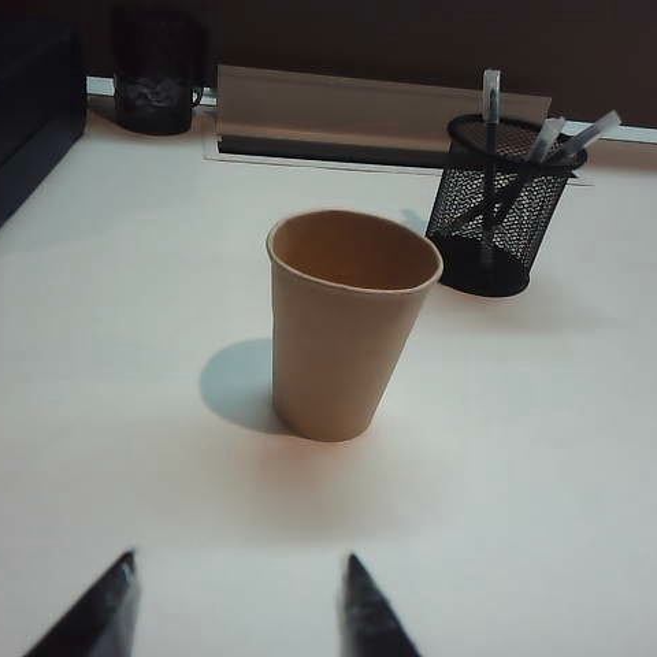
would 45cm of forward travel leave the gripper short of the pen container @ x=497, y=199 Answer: no
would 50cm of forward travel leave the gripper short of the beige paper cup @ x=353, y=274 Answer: no
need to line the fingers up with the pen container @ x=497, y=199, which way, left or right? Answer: right
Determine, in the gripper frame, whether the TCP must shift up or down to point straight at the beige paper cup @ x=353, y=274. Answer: down
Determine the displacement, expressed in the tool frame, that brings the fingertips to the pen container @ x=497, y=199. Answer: right by 13.2cm, then down by 4.0cm, then forward by 32.5cm
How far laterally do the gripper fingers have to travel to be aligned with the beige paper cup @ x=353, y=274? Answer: right by 3.4cm
